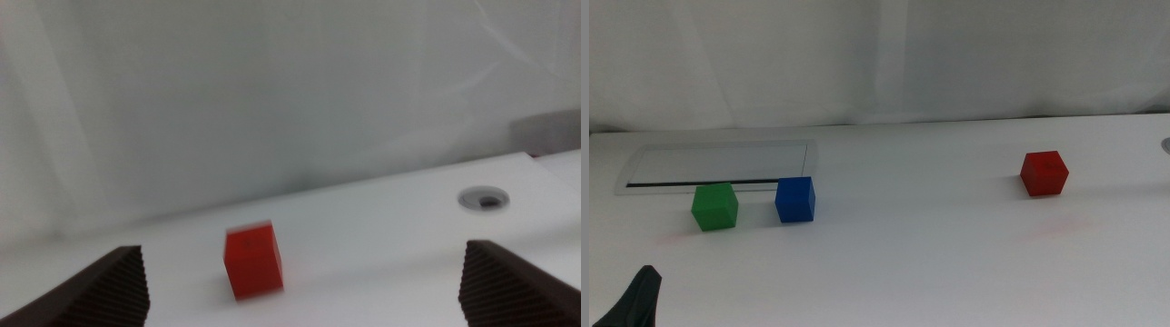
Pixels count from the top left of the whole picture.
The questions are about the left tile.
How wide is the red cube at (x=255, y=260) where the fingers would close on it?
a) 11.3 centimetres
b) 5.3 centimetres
b
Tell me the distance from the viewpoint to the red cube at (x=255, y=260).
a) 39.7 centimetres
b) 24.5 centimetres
a
